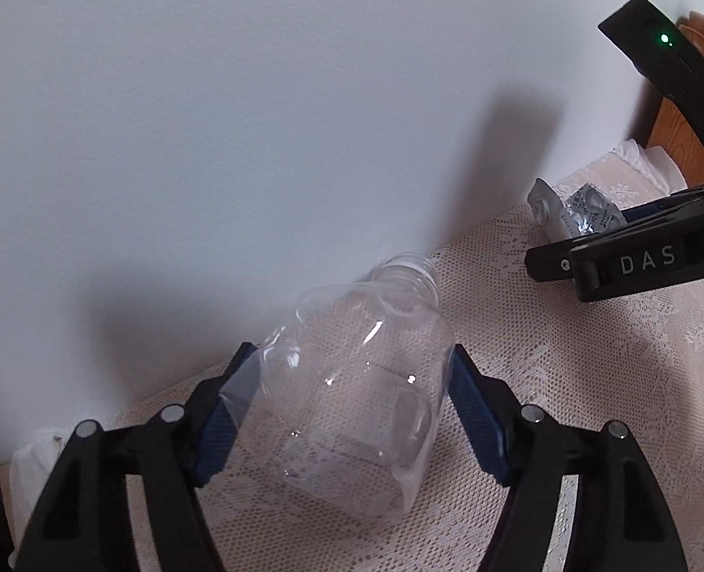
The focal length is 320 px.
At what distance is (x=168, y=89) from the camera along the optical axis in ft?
0.210

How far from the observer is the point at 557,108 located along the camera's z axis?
14.9 centimetres

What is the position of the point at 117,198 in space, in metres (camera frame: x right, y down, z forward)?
(-0.072, -0.026, 0.077)

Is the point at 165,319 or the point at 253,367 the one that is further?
the point at 165,319

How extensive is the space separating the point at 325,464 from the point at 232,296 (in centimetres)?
7.8

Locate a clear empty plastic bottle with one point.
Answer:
(356, 401)

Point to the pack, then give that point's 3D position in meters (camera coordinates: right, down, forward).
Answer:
(579, 210), at (0.137, -0.044, 0.154)

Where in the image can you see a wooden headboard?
[679, 132]

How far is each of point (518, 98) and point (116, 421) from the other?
10.86 inches

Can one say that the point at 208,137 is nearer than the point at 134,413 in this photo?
Yes

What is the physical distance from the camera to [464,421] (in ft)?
0.293

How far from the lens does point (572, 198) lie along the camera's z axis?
166mm

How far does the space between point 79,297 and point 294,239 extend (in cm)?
9.2

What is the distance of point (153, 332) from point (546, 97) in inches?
9.43

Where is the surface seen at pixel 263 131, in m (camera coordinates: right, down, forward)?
(-0.028, -0.048, 0.089)

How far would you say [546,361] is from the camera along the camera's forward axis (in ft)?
0.434

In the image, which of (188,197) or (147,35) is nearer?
(147,35)

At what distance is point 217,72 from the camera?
0.225 ft

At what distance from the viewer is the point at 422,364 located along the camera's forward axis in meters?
0.127

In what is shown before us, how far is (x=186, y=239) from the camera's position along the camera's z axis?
10.1 cm
